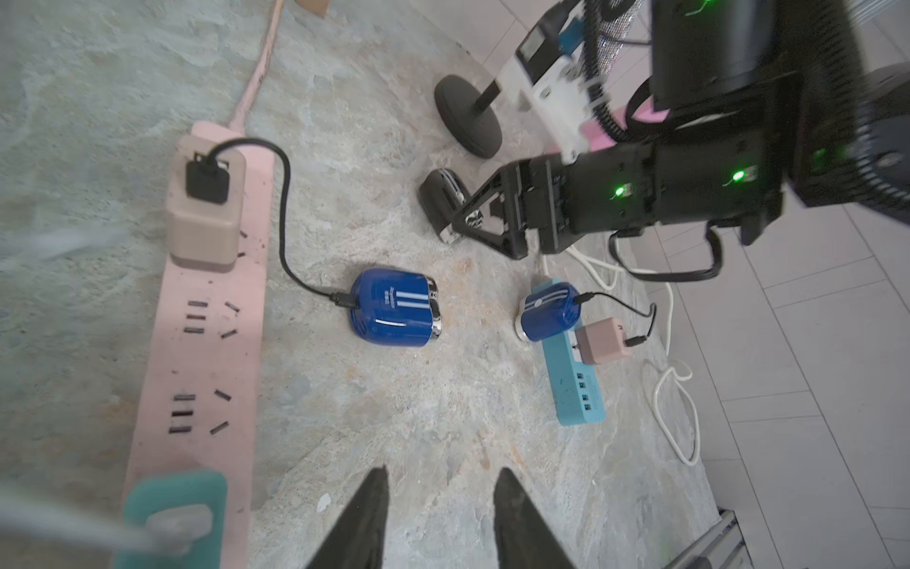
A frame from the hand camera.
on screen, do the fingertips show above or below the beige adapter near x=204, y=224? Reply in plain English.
In the shot, the fingertips are below the beige adapter near x=204, y=224.
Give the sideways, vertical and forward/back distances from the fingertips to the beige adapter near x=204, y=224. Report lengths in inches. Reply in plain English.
The arm brings its fingertips to the beige adapter near x=204, y=224 by translating the gripper 3.9 inches to the left, 2.1 inches up and 2.7 inches forward.
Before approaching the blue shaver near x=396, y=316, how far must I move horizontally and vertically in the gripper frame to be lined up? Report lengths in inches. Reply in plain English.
In the tool frame, pointing the fingers straight at the blue shaver near x=396, y=316 calls for a shift of 1.3 inches to the left and 1.0 inches down.
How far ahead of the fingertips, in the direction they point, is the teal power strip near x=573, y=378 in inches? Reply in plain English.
The approach depth from the fingertips to the teal power strip near x=573, y=378 is about 8.5 inches.
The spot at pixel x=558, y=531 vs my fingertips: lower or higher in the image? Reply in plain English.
In the image, the spot at pixel x=558, y=531 appears lower than the fingertips.
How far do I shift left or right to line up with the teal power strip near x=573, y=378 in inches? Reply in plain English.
The arm's lateral step to align the jaws with the teal power strip near x=573, y=378 is 5.8 inches to the right.
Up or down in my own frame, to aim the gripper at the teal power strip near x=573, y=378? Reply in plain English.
For pointing at the teal power strip near x=573, y=378, the required vertical shift in the tool frame is down.
